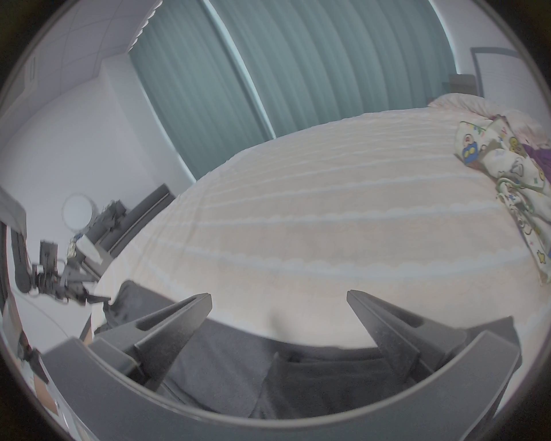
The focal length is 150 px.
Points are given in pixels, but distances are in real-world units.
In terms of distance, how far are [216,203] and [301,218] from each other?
300 millimetres

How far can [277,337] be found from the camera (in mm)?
106

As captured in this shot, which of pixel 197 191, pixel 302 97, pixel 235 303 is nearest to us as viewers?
pixel 235 303

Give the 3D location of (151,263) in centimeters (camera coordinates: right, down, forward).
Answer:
(-31.7, 11.1, 30.5)

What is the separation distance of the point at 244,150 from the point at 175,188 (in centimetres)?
148.7

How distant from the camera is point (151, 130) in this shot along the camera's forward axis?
60.63 inches

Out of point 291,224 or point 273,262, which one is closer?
point 273,262

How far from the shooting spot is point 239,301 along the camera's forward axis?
0.149 meters

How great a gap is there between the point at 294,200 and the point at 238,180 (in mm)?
316

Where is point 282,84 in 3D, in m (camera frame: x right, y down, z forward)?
(0.064, -1.206, 1.028)

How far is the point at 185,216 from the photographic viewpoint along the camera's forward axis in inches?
18.09

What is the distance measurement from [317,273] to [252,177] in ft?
1.310

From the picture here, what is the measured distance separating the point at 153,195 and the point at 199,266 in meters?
2.195

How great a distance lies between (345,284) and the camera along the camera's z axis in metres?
0.119

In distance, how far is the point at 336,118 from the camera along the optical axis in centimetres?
108.4

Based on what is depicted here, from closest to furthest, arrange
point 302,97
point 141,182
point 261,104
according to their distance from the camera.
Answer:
point 302,97 → point 261,104 → point 141,182

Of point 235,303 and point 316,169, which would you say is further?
point 316,169

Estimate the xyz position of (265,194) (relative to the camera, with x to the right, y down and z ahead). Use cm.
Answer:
(-2.1, -5.7, 32.5)

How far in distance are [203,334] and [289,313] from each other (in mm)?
95

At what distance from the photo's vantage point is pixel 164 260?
289 mm

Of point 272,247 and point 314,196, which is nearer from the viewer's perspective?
point 272,247

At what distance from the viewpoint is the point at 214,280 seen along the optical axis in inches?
7.32

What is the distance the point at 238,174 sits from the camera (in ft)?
1.910
